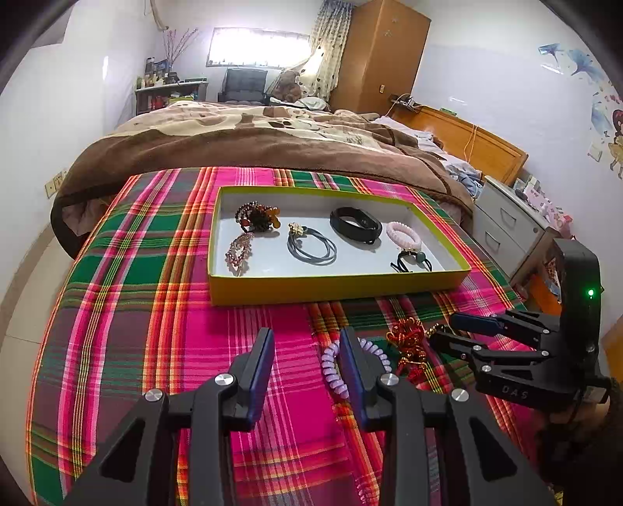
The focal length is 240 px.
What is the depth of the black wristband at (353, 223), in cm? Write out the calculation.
Physical size ≈ 6.5 cm
Edge pixels: (330, 214), (380, 234)
Apparent size = √((380 - 330)² + (234 - 214)²) = 54 px
Depth = focal length · physical size / apparent size = 240 · 6.5 / 54 = 28.9 cm
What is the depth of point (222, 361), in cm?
14.8
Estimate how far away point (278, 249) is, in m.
0.241
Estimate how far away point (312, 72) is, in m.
2.062
